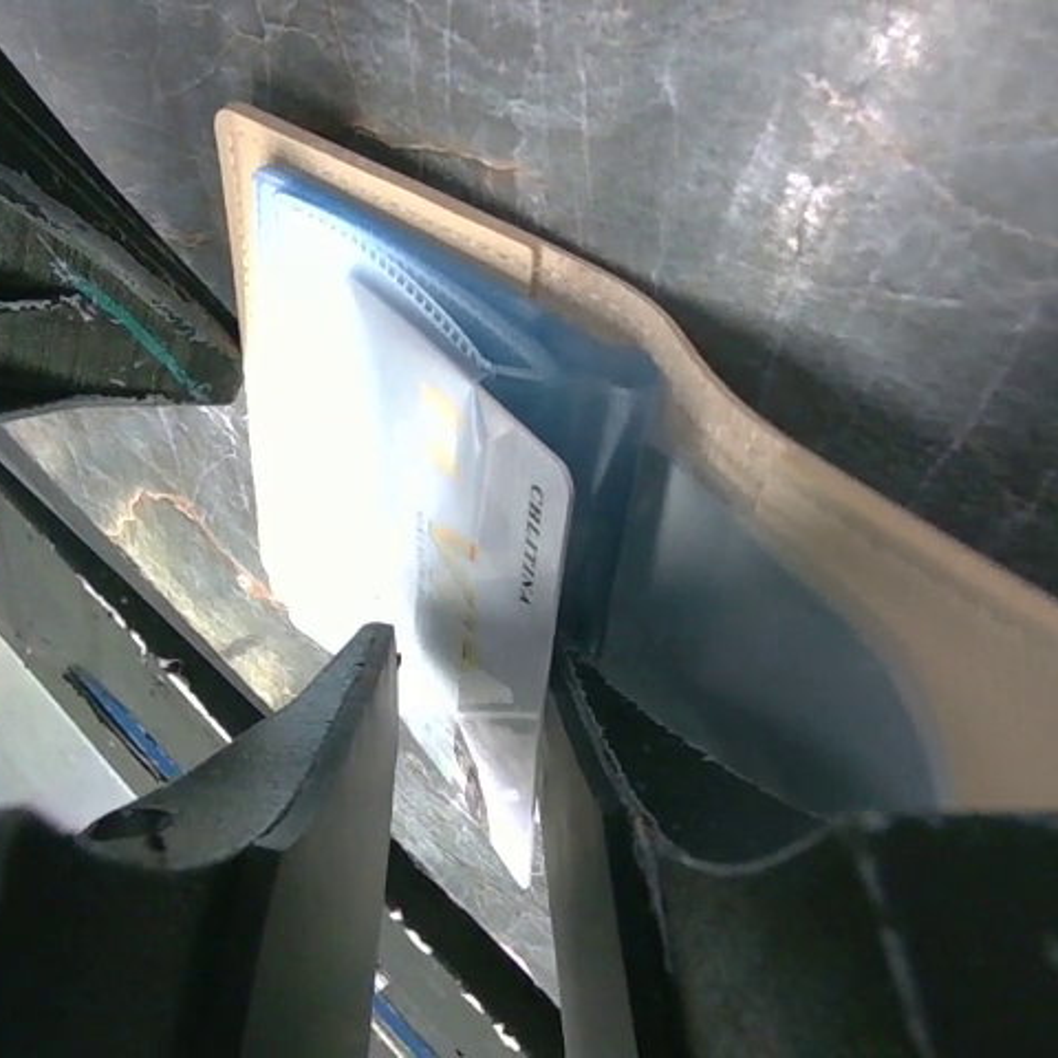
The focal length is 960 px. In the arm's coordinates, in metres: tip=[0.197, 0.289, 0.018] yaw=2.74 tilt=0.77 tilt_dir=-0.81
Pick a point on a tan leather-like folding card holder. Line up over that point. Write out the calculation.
Tan leather-like folding card holder: pixel (977, 664)
Going straight down, the gripper lands at: (466, 641)
Gap right in the image ≈ 0.066 m
Gap up in the image ≈ 0.030 m, ignoring height (the point only appears below the landing spot because of the viewpoint)
Image right, in the arm's axes = (cos(yaw), sin(yaw)) = (cos(2.74), sin(2.74)) = (-0.920, 0.391)
Image up, in the arm's axes = (-sin(yaw), cos(yaw)) = (-0.391, -0.920)
Move = gap right × image right + gap up × image up = 0.066 × (-0.920, 0.391) + 0.030 × (-0.391, -0.920) = (-0.072, -0.002) m
Target = tip + move = (0.197, 0.289) + (-0.072, -0.002) = (0.125, 0.287) m
Length of the move = √((-0.072)² + (-0.002)²) = 0.072 m
Lined up before the move (within 0.02 m)? 0.072 ≥ 0.02, so no
